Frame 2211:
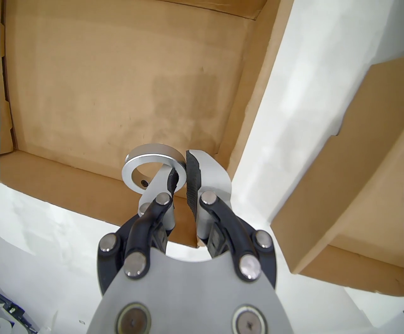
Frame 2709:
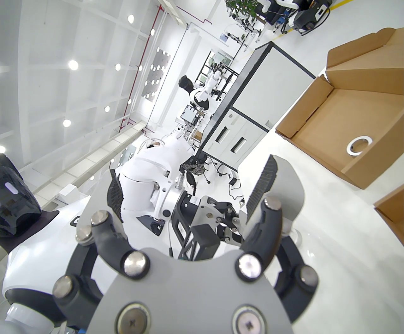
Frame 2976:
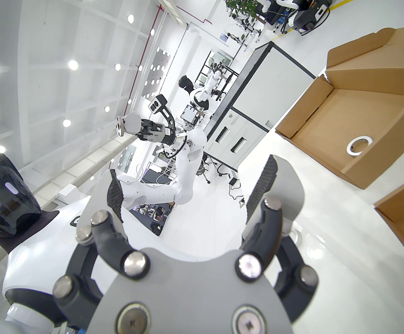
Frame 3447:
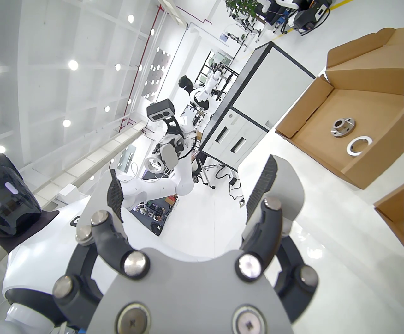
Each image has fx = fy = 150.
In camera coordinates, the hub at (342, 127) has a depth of 34.6cm.
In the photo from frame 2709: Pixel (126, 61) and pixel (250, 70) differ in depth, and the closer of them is pixel (250, 70).
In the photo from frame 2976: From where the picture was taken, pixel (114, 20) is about 373.4cm away.
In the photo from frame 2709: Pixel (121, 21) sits 397.8cm from the camera.
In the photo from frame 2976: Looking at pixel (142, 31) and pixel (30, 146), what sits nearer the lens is pixel (30, 146).
